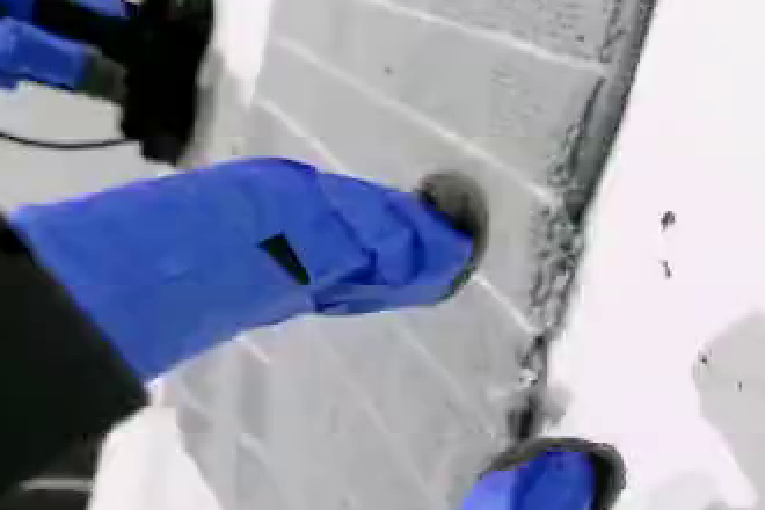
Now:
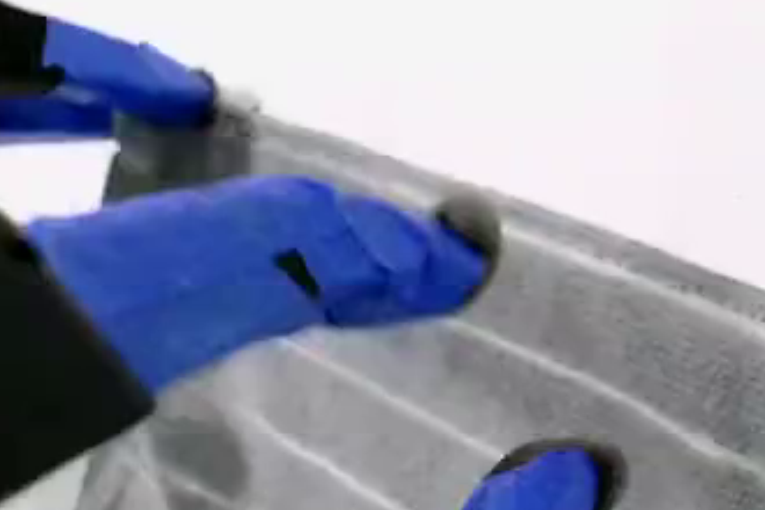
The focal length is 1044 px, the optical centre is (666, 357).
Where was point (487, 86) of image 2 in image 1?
out of view
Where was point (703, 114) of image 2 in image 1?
out of view
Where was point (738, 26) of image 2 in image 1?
out of view
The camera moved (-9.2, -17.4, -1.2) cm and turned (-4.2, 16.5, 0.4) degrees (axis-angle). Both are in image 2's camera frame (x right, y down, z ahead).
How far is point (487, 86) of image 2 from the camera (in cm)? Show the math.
Same point in image 1: out of view, so can't triangulate
Estimated depth ≈ 23.8 cm
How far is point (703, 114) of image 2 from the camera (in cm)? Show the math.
Same point in image 1: out of view, so can't triangulate
Estimated depth ≈ 19.9 cm
